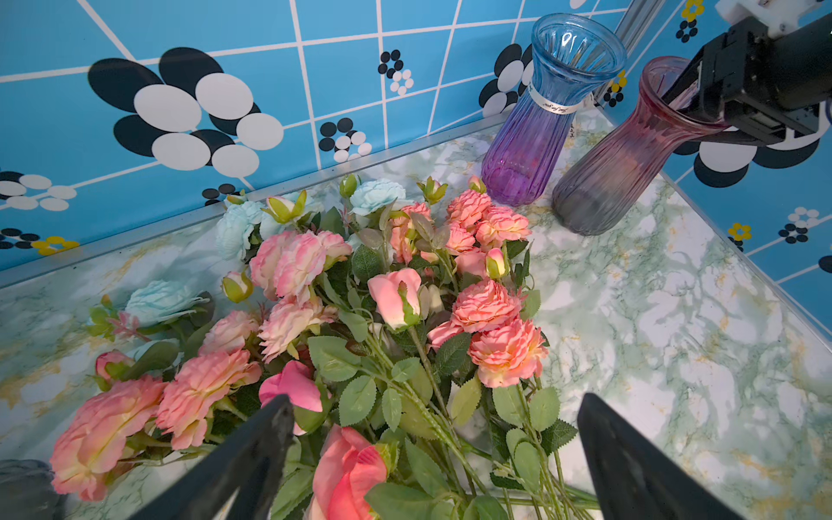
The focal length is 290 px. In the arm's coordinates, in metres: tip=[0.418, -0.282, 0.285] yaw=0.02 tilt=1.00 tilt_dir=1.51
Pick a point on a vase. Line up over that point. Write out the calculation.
Vase: pixel (631, 153)
Spot straight below the gripper: (402, 419)
Offset right in the image ~ 0.257 m
Offset up in the image ~ 0.261 m
Image right, in the arm's axes = (cos(yaw), sin(yaw)) = (cos(0.02), sin(0.02)) = (1.000, 0.020)
Image up, in the arm's axes = (-sin(yaw), cos(yaw)) = (-0.020, 1.000)
Move = offset right * image right + offset up * image up = 0.257 * (1.000, 0.020) + 0.261 * (-0.020, 1.000) = (0.252, 0.266) m
New position = tip + move = (0.418, -0.282) + (0.252, 0.266) = (0.670, -0.016) m
Distance to move = sqrt(0.252**2 + 0.266**2) = 0.366 m
Lined up before moving (within 0.02 m)? 0.366 >= 0.02, so no
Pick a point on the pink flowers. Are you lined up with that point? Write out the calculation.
Pink flowers: pixel (486, 307)
Spot straight below the gripper: (402, 419)
Offset right in the image ~ 0.080 m
Offset up in the image ~ 0.093 m
Image right, in the arm's axes = (cos(yaw), sin(yaw)) = (cos(0.02), sin(0.02)) = (1.000, 0.020)
Image up, in the arm's axes = (-sin(yaw), cos(yaw)) = (-0.020, 1.000)
Move = offset right * image right + offset up * image up = 0.080 * (1.000, 0.020) + 0.093 * (-0.020, 1.000) = (0.078, 0.095) m
New position = tip + move = (0.418, -0.282) + (0.078, 0.095) = (0.496, -0.187) m
Distance to move = sqrt(0.078**2 + 0.095**2) = 0.123 m
Lined up (within 0.02 m)? 0.123 >= 0.02, so no
